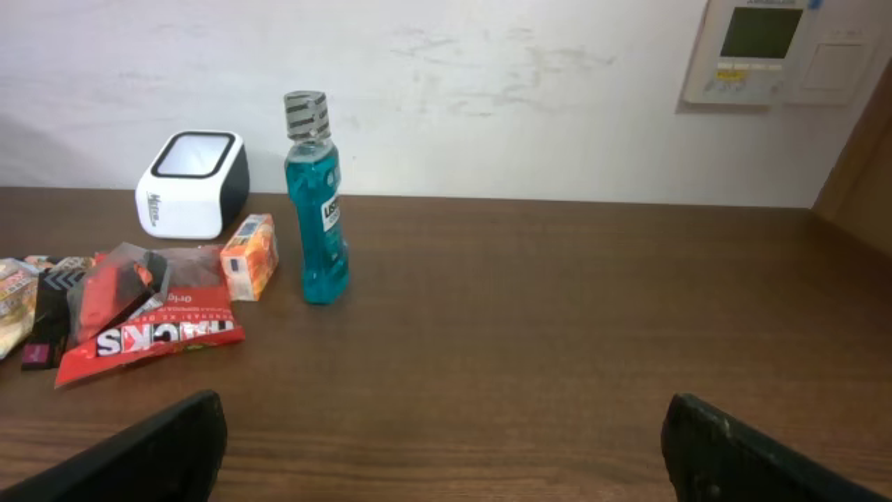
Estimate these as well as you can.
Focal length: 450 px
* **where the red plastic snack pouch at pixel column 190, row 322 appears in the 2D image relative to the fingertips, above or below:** Above
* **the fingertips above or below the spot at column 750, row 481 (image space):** Above
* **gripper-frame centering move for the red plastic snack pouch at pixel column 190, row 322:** Left: 7.5 inches, then down: 4.6 inches
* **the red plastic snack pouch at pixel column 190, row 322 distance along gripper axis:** 8.3 inches
